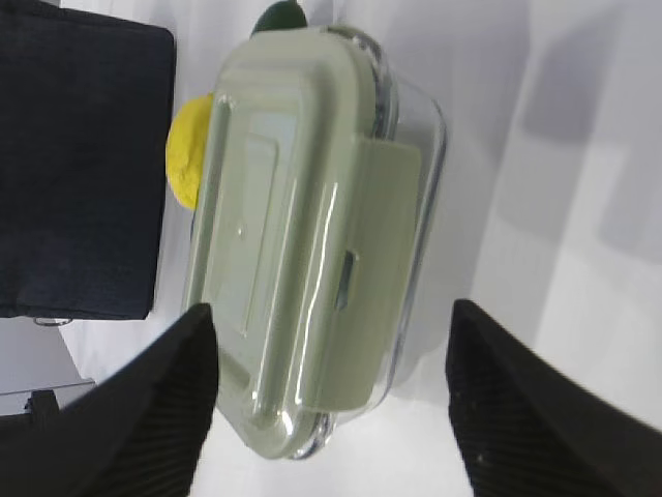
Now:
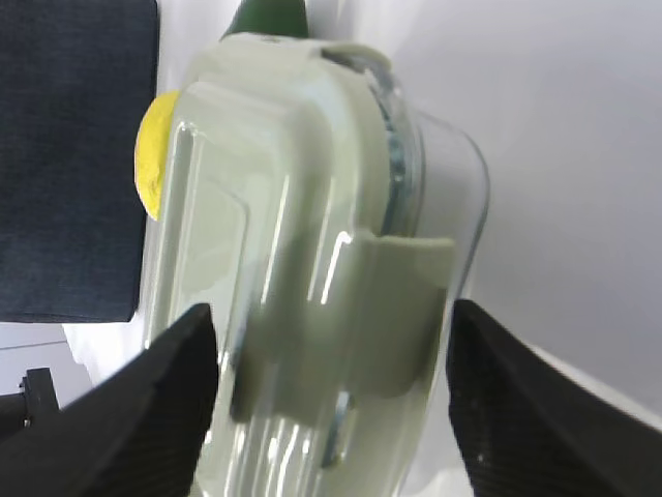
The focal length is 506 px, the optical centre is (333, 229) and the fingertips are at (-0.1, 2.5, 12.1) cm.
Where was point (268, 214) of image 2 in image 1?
[294, 144]
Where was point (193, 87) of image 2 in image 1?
[233, 70]
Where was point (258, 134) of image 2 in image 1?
[285, 90]
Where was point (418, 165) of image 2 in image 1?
[394, 105]
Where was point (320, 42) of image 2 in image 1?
[326, 24]
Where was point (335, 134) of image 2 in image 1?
[340, 78]
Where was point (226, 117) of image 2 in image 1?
[260, 84]
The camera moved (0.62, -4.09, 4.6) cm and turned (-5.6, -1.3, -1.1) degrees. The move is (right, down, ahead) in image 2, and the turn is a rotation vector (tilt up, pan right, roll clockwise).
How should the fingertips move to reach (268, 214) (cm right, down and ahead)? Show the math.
Same point in image 1: (294, 144)
Lens distortion: small
With the camera's turn undone = (294, 144) rotated by (5.6, 1.3, 1.1) degrees = (307, 92)
Disparity in y = 92 - 214 = -122 px
Pixels from centre = 92 - 229 = -137 px
Depth = (focal length * move down - pixels from centre * move ahead) / disparity = (506 * (-4.09) - (-137) * 4.6) / (-122) = (-2069.54 - (-630.2)) / (-122) = -1439.34 / (-122) = 11.8 cm
Right of the camera = (x - centre x) * depth / focal length = (268 - 333) * 11.8 / 506 = -1.5 cm
Down from the camera = (y - centre y) * depth / focal length = (214 - 229) * 11.8 / 506 = -0.3 cm
From the fingertips = (right, down, depth) - fingertips = (-1.5, -0.3, 11.8) - (-0.1, 2.5, 12.1) = (-1.4, -2.8, -0.3) cm
Is that point where the fingertips would close? no
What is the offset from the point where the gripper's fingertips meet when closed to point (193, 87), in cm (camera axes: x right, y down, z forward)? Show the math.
Same point in image 1: (233, 70)
Lens distortion: small
With the camera's turn undone = (233, 70) rotated by (5.6, 1.3, 1.1) degrees = (245, 13)
Disparity in y = 13 - 87 = -74 px
Pixels from centre = 13 - 229 = -216 px
Depth = (focal length * move down - pixels from centre * move ahead) / disparity = (506 * (-4.09) - (-216) * 4.6) / (-74) = (-2069.54 - (-993.6)) / (-74) = -1075.94 / (-74) = 14.5 cm
Right of the camera = (x - centre x) * depth / focal length = (193 - 333) * 14.5 / 506 = -4.0 cm
Down from the camera = (y - centre y) * depth / focal length = (87 - 229) * 14.5 / 506 = -4.1 cm
From the fingertips = (right, down, depth) - fingertips = (-4.0, -4.1, 14.5) - (-0.1, 2.5, 12.1) = (-3.9, -6.6, 2.4) cm
Is that point where the fingertips would close? no
